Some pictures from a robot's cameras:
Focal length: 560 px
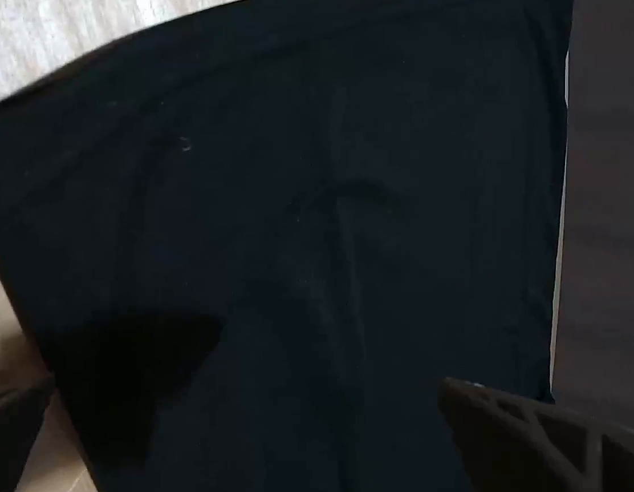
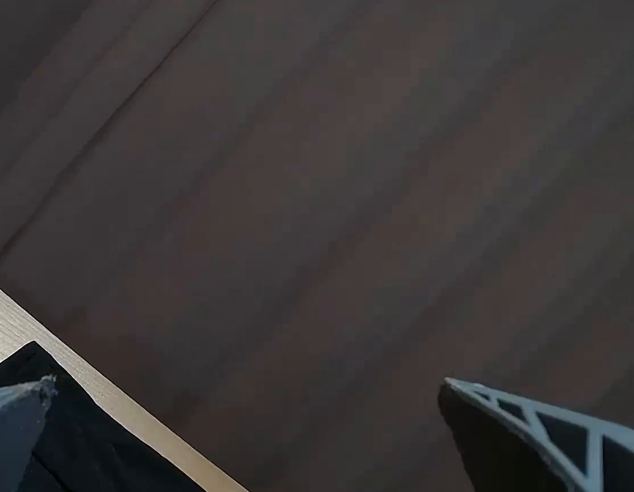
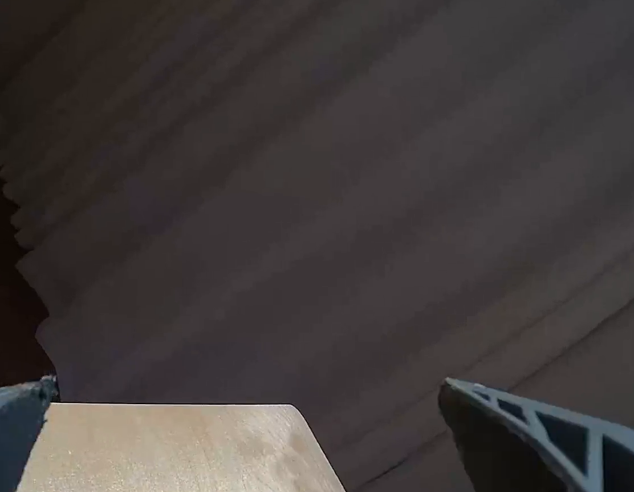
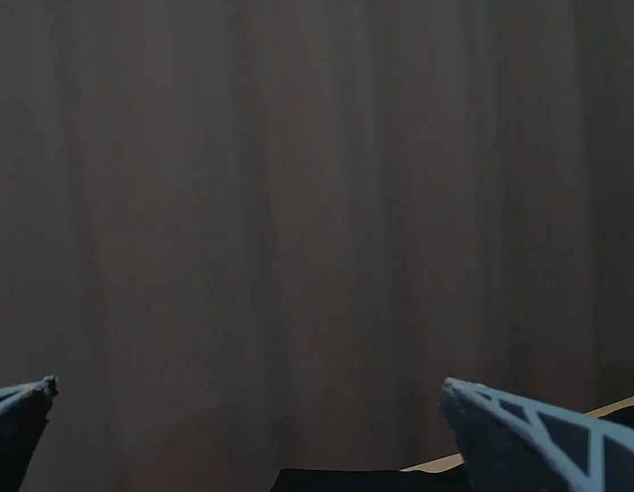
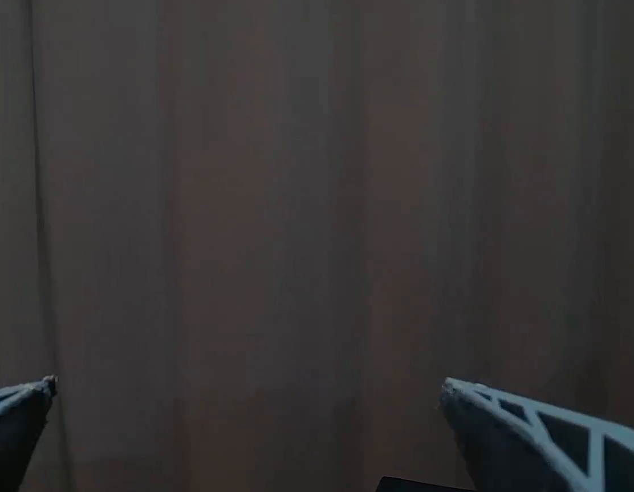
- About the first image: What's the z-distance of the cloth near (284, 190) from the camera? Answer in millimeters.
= 185
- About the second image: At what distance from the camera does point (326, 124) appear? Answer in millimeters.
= 964
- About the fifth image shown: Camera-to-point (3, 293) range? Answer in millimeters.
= 721
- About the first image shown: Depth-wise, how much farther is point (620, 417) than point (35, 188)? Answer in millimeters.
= 1110
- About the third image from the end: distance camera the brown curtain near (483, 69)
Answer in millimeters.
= 1220
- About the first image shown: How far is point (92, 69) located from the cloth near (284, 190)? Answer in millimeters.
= 80
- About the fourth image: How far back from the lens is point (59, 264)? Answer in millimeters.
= 748
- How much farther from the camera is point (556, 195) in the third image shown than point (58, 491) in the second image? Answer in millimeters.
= 776
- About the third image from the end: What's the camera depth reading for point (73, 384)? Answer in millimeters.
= 1369
